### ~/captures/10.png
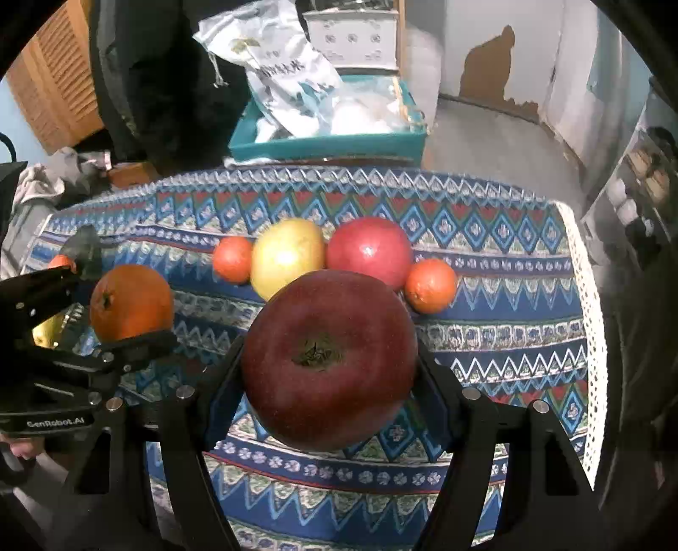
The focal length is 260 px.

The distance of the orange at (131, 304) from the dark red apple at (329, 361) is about 11.9 cm.
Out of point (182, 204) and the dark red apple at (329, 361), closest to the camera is the dark red apple at (329, 361).
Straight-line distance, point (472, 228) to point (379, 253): 14.3 cm.
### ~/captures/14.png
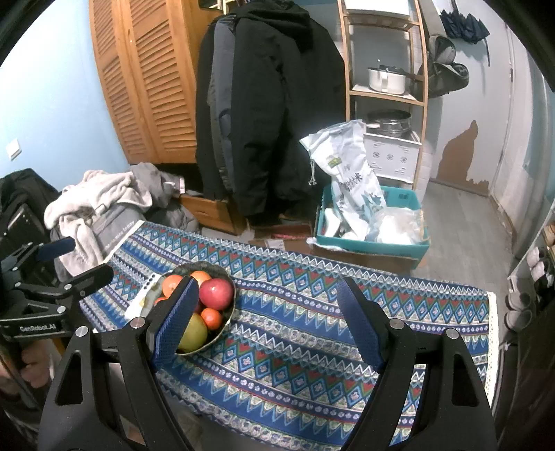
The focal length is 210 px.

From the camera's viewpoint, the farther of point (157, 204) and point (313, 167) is point (157, 204).
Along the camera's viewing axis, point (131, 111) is 82.7 cm out.
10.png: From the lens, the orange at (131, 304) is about 11.6 cm away.
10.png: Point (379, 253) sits 19.1 cm from the camera.
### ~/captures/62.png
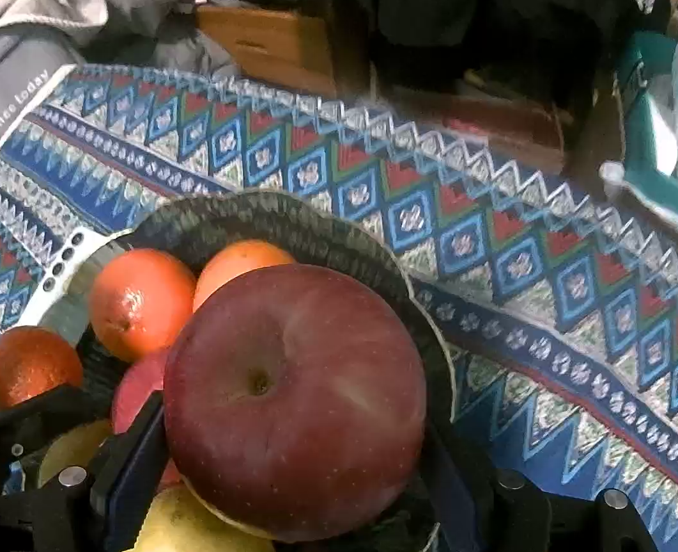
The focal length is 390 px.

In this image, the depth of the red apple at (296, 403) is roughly 7.5 cm.
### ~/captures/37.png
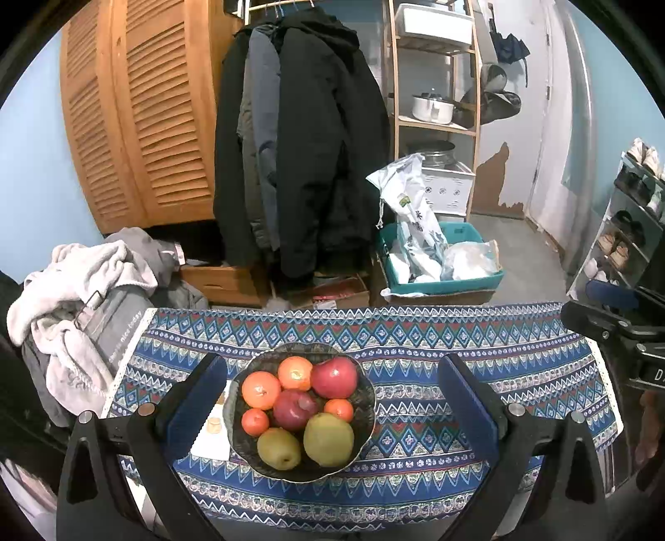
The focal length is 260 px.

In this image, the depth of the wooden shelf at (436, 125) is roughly 66.2 cm.
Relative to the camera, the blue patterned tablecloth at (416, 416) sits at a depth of 35.2 cm.
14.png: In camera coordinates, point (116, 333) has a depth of 6.4 cm.
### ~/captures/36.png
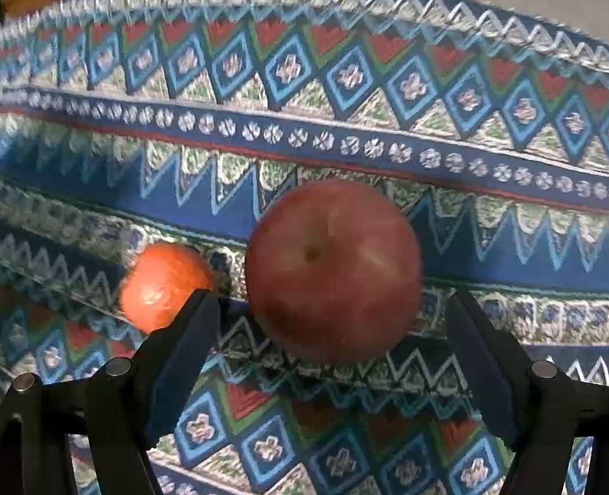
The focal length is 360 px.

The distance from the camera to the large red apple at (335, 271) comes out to 11.9 cm.
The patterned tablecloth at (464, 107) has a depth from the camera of 17.8 cm.
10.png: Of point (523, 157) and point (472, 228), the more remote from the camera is point (523, 157).
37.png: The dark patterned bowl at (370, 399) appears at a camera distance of 35.0 cm.
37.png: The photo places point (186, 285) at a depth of 93.2 cm.
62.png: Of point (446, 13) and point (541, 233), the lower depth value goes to point (541, 233).
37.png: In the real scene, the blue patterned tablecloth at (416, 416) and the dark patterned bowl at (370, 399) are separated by 8.7 cm, point to point.
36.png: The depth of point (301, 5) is 18.2 cm.
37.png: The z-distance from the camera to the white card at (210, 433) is 34.5 cm.
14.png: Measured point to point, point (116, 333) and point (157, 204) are 100.1 cm apart.
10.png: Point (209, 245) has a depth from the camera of 28.6 cm.
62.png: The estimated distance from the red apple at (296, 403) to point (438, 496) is 4.4 cm.
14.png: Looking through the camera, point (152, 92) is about 70.8 cm away.
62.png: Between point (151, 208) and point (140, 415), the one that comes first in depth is point (140, 415).
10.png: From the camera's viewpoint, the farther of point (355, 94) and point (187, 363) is point (355, 94).
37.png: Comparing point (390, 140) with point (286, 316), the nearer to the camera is point (286, 316).
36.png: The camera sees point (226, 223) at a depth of 18.8 cm.
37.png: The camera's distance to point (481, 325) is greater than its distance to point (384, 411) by 11.4 cm.
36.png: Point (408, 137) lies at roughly 18.2 cm from the camera.
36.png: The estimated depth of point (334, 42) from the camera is 18.4 cm.
